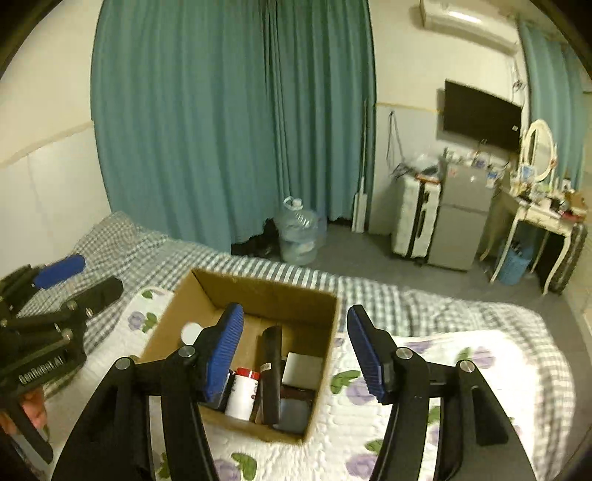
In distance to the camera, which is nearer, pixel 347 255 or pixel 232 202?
pixel 232 202

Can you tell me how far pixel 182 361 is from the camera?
69 millimetres

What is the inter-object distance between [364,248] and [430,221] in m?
0.624

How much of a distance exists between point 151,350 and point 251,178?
1.704 m

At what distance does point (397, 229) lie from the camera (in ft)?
5.150

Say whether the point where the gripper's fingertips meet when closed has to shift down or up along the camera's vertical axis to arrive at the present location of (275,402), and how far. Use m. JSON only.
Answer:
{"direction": "down", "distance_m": 0.158}

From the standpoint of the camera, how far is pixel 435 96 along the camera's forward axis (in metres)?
1.247

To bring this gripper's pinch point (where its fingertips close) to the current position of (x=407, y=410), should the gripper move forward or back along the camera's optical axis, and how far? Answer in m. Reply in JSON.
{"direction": "back", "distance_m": 0.083}

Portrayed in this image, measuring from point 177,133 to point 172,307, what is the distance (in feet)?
3.860

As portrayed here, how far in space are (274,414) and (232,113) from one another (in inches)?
67.12

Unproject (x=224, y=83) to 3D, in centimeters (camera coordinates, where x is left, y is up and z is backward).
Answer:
(49.1, 113.3, -121.6)

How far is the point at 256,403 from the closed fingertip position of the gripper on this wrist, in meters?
0.235

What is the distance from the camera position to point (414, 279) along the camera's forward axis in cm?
149.7

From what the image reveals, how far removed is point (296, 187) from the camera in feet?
7.343

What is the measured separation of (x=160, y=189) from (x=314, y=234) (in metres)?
1.063

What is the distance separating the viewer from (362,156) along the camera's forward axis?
1.851 m

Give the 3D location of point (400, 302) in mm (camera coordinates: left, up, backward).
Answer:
(-196, -100, -390)

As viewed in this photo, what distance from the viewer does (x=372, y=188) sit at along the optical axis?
74.57 inches

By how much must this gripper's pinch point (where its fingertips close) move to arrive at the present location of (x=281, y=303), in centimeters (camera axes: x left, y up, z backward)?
(2.4, -4.7, -21.1)

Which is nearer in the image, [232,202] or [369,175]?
[232,202]

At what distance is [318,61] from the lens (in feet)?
4.874

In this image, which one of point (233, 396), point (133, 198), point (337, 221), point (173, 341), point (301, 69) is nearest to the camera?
point (233, 396)

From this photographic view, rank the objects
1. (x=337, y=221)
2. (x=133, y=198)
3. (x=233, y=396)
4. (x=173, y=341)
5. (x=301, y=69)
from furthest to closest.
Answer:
(x=337, y=221), (x=301, y=69), (x=133, y=198), (x=173, y=341), (x=233, y=396)

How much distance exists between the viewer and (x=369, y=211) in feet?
6.603

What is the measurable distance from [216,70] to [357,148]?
131.1 centimetres

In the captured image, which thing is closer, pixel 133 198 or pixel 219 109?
pixel 133 198

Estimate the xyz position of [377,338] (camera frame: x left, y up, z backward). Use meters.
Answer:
(-0.033, -0.036, -0.083)
